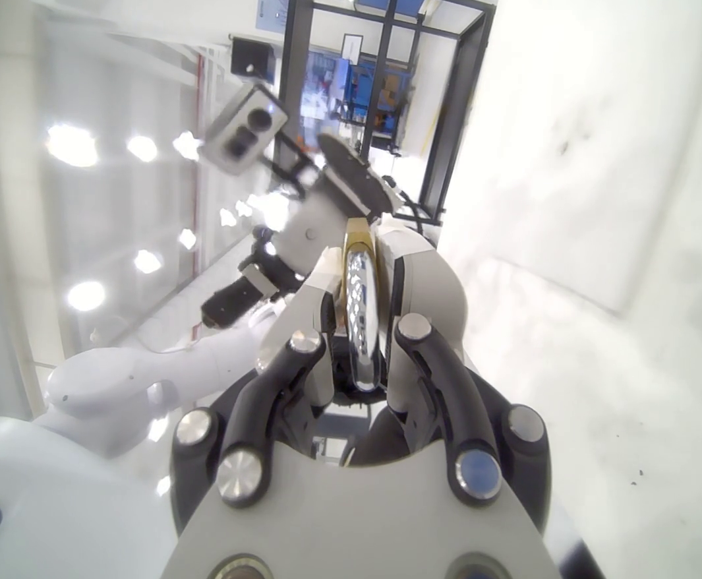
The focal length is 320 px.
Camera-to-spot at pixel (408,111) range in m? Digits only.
4.03

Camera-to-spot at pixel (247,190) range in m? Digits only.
5.86

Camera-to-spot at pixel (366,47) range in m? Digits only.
3.54

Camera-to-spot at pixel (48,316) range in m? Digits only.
3.81

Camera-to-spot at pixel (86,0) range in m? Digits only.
3.07

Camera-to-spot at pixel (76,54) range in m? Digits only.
3.24

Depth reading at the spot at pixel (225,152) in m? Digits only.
0.24

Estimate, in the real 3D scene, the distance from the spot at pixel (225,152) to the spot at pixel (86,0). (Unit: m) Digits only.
5.03

